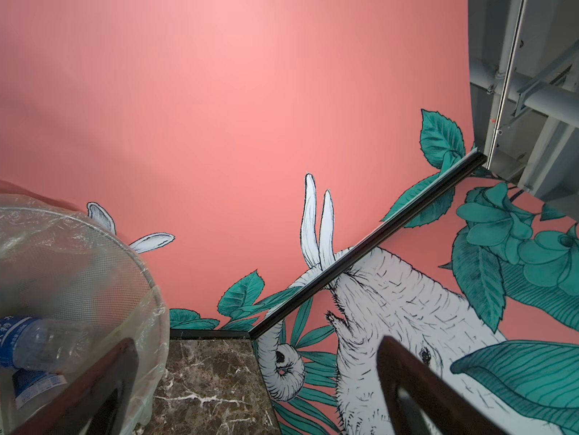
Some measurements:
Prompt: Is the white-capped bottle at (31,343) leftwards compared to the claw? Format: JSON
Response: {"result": true}

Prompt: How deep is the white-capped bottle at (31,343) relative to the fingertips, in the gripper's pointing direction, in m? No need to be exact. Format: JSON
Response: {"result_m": 0.17}

